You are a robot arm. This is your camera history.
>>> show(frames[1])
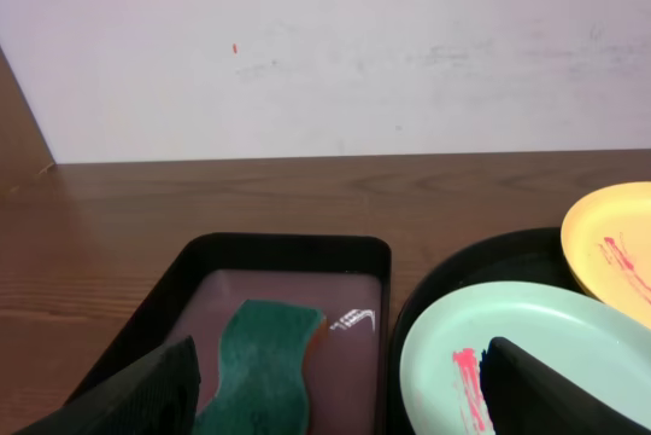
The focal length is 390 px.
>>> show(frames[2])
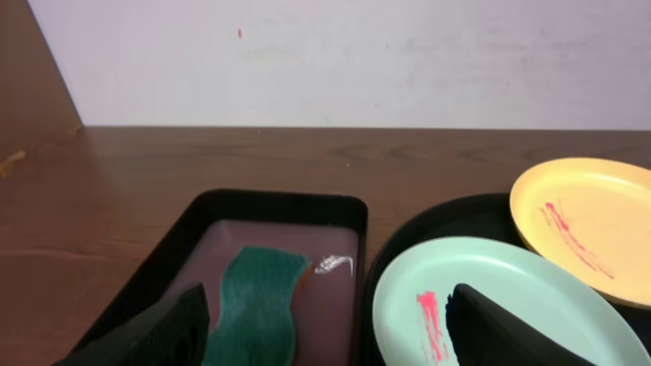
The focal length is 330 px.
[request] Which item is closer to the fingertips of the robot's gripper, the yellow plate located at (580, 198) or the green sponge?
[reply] the green sponge
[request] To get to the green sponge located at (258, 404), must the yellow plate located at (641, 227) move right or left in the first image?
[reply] left
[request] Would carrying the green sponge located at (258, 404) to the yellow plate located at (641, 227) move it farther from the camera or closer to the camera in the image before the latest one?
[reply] farther
